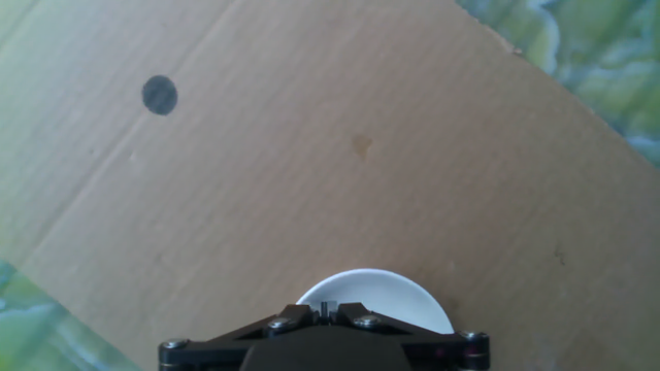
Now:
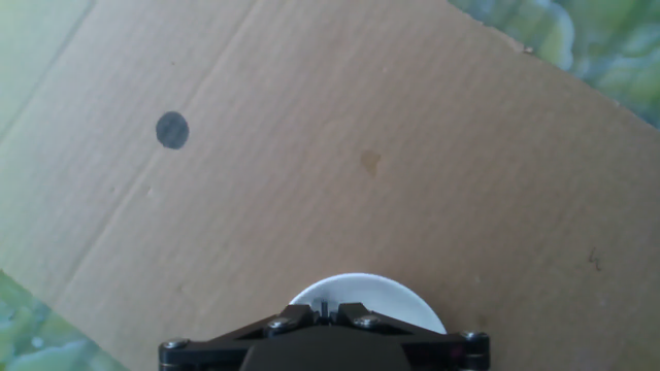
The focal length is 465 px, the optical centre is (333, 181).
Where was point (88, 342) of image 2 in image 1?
[56, 306]
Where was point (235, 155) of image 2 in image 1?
[224, 127]
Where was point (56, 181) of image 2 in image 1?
[29, 138]
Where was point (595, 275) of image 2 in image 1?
[557, 268]
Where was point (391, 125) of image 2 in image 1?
[383, 111]
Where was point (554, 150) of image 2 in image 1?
[532, 150]
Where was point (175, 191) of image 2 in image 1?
[159, 158]
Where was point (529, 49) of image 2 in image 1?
[518, 51]
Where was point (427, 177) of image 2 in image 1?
[413, 165]
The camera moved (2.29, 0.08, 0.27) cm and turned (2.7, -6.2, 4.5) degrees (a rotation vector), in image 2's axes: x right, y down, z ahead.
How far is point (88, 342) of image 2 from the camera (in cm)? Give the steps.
Match in image 1: (56, 306)
Lens distortion: small
Corrected for the turn = (56, 306) rotated by (-2.7, 6.2, -4.5) degrees = (128, 341)
Shift in x = 128 - 88 = 40 px
Pixels from centre = 128 - 333 = -205 px
Depth = (focal length * move right - pixels from centre * move ahead) / shift = (465 * 2.29 - (-205) * 0.27) / 40 = (1064.85 - (-55.35)) / 40 = 1120.2 / 40 = 28.0 cm
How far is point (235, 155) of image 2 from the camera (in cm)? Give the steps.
Match in image 1: (224, 127)
Lens distortion: small
Corrected for the turn = (224, 127) rotated by (-2.7, 6.2, -4.5) degrees = (273, 156)
Shift in x = 273 - 235 = 38 px
Pixels from centre = 273 - 333 = -60 px
Depth = (focal length * move right - pixels from centre * move ahead) / shift = (465 * 2.29 - (-60) * 0.27) / 38 = (1064.85 - (-16.2)) / 38 = 1081.05 / 38 = 28.4 cm
